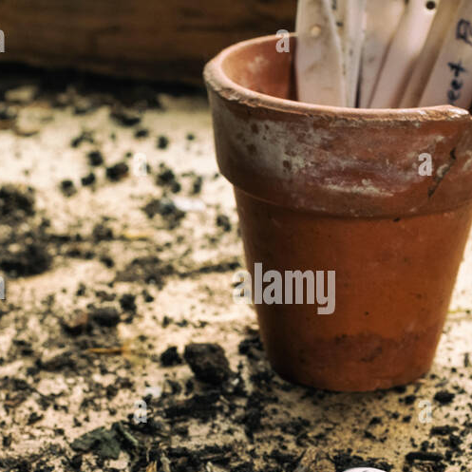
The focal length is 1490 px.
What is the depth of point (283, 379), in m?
0.464
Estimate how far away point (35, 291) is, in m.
0.521
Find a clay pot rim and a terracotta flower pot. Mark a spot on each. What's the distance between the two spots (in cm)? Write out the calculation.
Clay pot rim: at (352, 113), depth ≈ 39.9 cm
Terracotta flower pot: at (352, 215), depth ≈ 41.5 cm
Gap across the image ≈ 2.6 cm
Depth gap = 41.5 − 39.9 = 1.6 cm
Straight-line distance = √(gap across the image² + depth gap²) = √(2.6² + 1.6²) = 3.1 cm
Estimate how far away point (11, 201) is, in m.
0.579
